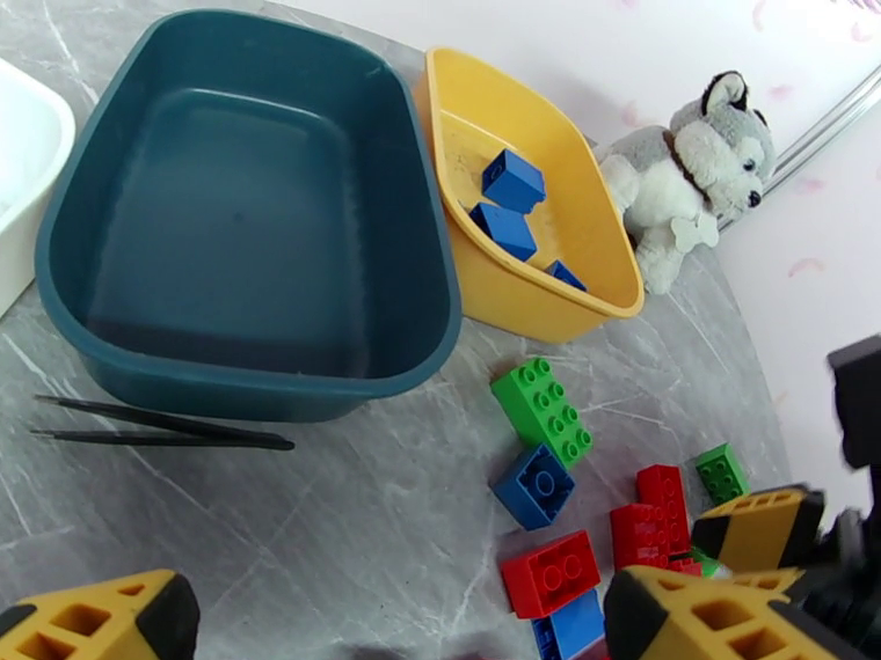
Query: Measuring the gap starting at the plush husky and ending at the gripper, which direction would the ruler point, from the camera's view, left or right?
Result: Left.
Query: When painting this scene from back to front, would the blue brick at (534,488) be painted after the plush husky?
Result: Yes.
Query: Suppose an object were set at the exact midpoint of the red lego at (547,578) and the plush husky. Would it show up left of the red lego at (547,578) in the image?
Result: No.
Query: If a photographer sorted just the blue brick at (534,488) and the plush husky into near and far layers, would the blue brick at (534,488) go in the background or the foreground?
Result: The foreground.
Query: A scan reads the image's pixels row by row starting from the bottom. Which does it reach first, the plush husky or the red lego at (547,578)?
Result: The red lego.
